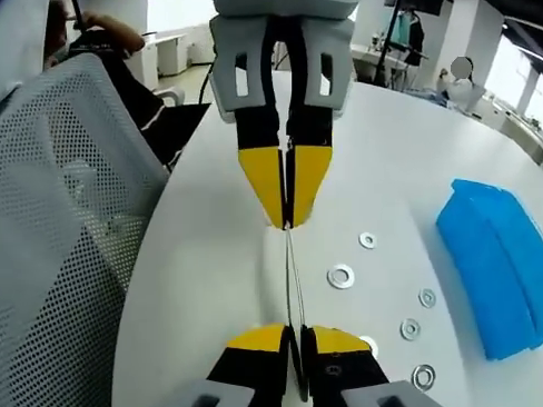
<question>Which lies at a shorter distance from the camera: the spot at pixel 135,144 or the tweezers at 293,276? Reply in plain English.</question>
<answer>Depth-wise, of the spot at pixel 135,144 and the tweezers at 293,276, the nearer is the tweezers at 293,276.</answer>
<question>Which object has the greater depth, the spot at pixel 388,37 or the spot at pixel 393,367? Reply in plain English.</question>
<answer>Comparing how far the spot at pixel 388,37 and the spot at pixel 393,367 are from the camera, the farther is the spot at pixel 388,37.</answer>
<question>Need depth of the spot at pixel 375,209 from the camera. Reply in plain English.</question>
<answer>The depth of the spot at pixel 375,209 is 20.6 cm.</answer>
